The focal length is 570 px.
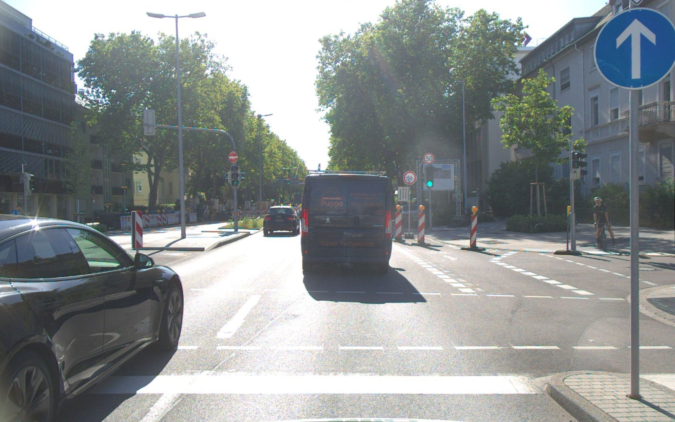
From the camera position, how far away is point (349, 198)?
476 inches

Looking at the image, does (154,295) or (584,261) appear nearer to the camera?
(154,295)

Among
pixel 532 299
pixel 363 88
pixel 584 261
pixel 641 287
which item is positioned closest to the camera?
pixel 532 299

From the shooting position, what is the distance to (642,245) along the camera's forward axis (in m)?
19.6

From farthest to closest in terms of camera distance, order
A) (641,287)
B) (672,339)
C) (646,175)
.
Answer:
(646,175), (641,287), (672,339)

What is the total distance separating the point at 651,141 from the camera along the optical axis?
30.3 metres

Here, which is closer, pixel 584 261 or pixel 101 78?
pixel 584 261

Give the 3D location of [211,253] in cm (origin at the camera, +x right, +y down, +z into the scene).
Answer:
(-424, 140, 1828)

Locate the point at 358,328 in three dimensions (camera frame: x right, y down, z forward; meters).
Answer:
(0.19, 1.48, 7.28)

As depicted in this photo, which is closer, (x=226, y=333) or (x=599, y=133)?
(x=226, y=333)

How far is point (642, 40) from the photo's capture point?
4314 mm

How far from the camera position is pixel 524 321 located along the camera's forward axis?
7899 millimetres

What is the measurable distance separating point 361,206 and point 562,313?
4.89m

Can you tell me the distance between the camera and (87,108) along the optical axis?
2114 inches

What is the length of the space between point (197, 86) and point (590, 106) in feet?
126

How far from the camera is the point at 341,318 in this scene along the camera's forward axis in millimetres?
7918

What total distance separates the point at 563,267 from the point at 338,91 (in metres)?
37.3

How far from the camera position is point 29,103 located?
5087 cm

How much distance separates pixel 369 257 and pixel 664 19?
8.42m

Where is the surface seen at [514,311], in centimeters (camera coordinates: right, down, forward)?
(258, 149, 853)

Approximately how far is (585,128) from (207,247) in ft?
93.2

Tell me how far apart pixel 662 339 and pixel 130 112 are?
2104 inches

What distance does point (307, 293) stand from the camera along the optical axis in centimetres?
1002
